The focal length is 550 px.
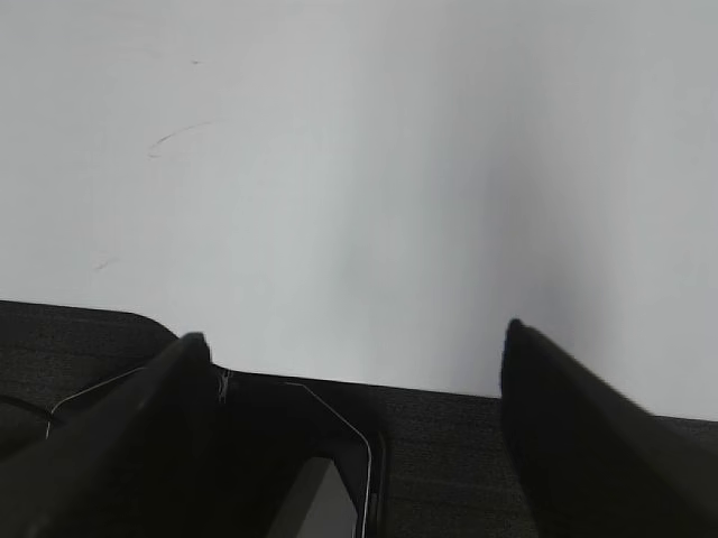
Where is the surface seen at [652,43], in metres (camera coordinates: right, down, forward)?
(0.151, -0.107, 0.288)

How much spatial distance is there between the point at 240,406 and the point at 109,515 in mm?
946

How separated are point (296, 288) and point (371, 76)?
0.121 metres

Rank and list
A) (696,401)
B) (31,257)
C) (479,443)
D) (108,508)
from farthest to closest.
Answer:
(479,443)
(31,257)
(696,401)
(108,508)

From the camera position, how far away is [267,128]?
0.298 meters

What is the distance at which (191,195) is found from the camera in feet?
0.976

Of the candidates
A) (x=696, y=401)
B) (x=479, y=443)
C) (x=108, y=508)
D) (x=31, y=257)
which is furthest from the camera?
(x=479, y=443)

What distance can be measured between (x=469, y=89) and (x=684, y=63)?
0.110 m

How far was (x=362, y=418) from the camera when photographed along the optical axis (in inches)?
40.31

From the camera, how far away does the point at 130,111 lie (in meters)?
0.305

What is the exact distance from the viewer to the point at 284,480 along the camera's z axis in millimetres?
805

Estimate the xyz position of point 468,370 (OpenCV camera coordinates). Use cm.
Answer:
(5.3, 6.1, 27.7)

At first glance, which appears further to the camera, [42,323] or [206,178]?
[42,323]

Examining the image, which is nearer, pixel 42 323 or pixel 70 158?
pixel 70 158

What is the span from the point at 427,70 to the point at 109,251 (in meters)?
0.197

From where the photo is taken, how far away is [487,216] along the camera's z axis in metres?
0.284

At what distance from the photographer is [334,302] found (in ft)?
0.936

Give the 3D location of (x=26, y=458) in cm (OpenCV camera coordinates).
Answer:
(-4.3, 2.7, 7.1)

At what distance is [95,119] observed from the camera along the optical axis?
306 millimetres

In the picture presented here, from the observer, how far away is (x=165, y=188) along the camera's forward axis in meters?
0.299

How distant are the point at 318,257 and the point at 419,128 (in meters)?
0.087

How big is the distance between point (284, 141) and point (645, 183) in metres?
0.187
